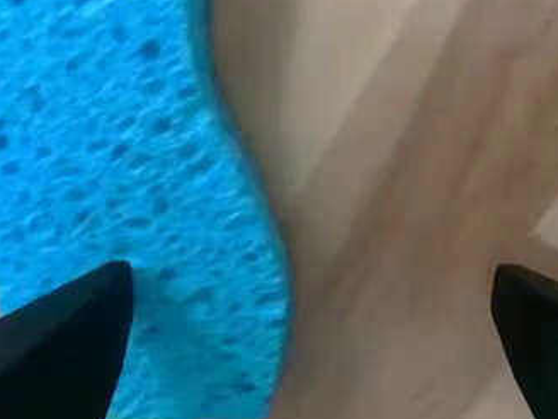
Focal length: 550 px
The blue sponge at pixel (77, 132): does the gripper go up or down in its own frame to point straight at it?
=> You'd move up.
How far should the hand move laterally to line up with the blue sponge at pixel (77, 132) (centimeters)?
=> My estimate is 4.8cm left.
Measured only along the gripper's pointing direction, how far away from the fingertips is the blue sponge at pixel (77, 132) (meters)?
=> Something like 0.008m.
